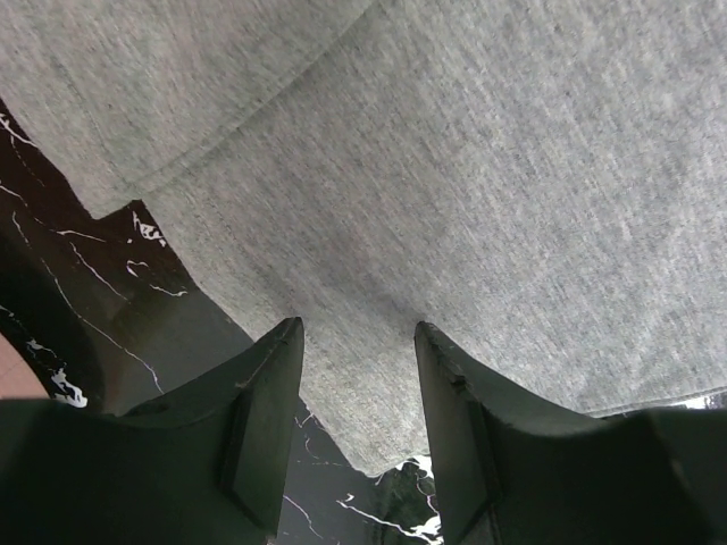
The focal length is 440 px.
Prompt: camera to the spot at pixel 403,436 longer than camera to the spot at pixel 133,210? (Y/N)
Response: Y

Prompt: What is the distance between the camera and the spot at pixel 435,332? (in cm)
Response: 13.4

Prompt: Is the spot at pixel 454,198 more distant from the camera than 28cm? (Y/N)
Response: N

